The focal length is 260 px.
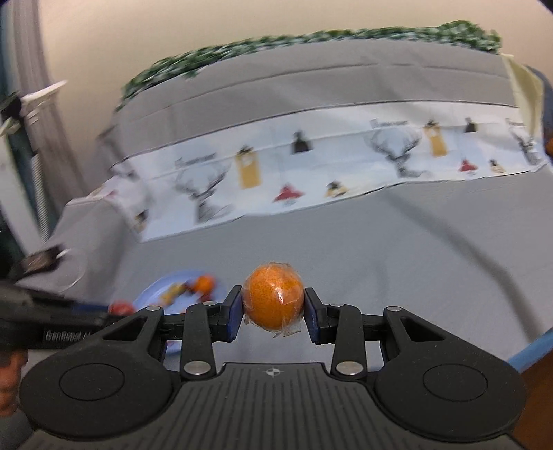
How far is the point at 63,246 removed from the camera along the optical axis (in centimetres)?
42.5

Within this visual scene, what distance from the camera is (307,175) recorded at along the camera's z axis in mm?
729

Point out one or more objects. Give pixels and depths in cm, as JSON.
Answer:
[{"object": "wrapped orange", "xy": [272, 300], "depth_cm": 12.1}, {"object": "plate", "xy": [151, 289], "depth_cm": 48.0}]

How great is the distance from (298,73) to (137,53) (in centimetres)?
62.5

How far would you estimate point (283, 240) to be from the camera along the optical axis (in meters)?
0.57

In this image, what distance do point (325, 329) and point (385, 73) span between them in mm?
814

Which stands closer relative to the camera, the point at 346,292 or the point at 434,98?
the point at 346,292

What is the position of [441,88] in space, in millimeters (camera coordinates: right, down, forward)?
(548, -473, 619)

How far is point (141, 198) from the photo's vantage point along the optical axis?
71.7 centimetres

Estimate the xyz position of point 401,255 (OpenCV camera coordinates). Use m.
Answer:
(0.241, 0.043, 0.449)

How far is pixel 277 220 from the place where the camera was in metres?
0.64

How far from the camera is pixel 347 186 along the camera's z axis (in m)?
0.69

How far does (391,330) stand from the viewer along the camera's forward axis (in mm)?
75

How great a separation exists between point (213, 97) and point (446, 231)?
0.71 m

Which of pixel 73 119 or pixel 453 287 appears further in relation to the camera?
pixel 73 119

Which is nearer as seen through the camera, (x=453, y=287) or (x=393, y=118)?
(x=453, y=287)

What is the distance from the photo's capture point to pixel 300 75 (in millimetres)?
654

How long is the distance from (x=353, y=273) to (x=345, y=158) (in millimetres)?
404
